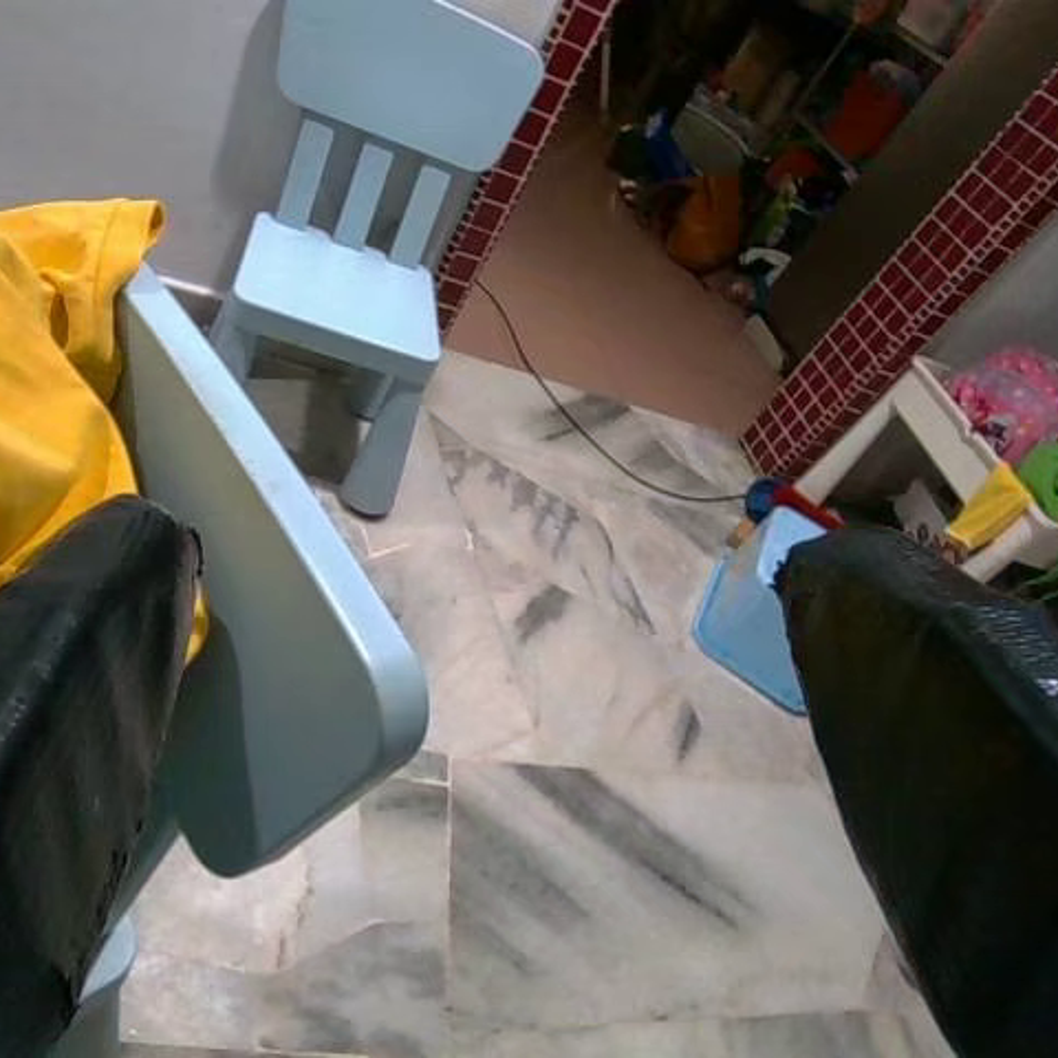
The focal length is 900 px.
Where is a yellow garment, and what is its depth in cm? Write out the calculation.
Location: (1001, 497)
Edge pixels: (965, 545), (1019, 478)
Size in the image = sqrt((1019 - 965)^2 + (545 - 478)^2) = 86 px
True size ≈ 13.1 cm
Distance from the camera = focal length * true size / size in the image = 900 * 13.1 / 86 = 137.1 cm
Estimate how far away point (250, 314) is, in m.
1.146
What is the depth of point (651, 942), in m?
1.062
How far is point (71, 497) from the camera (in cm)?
37.4
